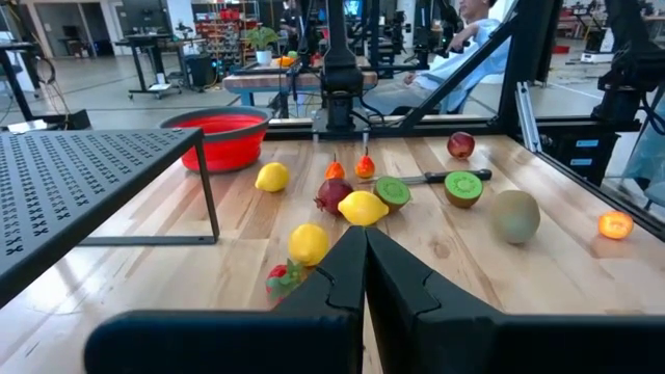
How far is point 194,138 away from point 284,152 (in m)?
0.332

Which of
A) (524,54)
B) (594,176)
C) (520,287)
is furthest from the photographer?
(594,176)

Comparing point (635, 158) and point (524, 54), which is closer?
point (524, 54)

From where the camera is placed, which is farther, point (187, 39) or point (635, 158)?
point (187, 39)

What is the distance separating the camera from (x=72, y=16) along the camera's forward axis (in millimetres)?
4293

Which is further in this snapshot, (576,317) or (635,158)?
(635,158)

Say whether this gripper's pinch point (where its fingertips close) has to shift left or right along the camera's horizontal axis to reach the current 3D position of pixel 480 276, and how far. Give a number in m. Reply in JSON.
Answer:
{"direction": "right", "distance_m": 0.136}

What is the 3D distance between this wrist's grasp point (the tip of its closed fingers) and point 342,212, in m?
0.316

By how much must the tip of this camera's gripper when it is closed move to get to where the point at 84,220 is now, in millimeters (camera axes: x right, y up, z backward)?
(-158, 1, -88)

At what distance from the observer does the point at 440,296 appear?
6.3 cm

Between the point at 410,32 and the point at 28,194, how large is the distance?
2.564m

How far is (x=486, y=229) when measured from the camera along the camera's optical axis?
41.3cm

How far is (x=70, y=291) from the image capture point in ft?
1.103

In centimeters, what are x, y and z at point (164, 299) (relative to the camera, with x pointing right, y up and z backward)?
(-16.4, -10.5, -32.2)

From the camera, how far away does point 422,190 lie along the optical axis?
0.508 metres

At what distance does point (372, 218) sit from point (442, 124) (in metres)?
0.443

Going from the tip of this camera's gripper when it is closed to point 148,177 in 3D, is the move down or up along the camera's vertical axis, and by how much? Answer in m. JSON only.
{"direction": "up", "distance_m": 0.030}

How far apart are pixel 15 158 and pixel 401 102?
1.618 meters

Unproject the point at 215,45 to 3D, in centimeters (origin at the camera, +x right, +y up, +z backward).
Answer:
(-151.9, 185.9, -427.9)

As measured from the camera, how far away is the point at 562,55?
4075mm

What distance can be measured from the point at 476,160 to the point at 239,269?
0.459 m

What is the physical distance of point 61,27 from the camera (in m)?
4.304

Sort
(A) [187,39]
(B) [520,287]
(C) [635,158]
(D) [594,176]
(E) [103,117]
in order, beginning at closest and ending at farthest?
(B) [520,287] < (D) [594,176] < (C) [635,158] < (E) [103,117] < (A) [187,39]

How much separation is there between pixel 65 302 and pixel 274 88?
1453 millimetres

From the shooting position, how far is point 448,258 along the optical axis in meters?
0.363

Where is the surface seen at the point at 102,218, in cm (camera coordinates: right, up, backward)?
(-14.7, -1.8, -21.2)

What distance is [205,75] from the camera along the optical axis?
438.7 cm
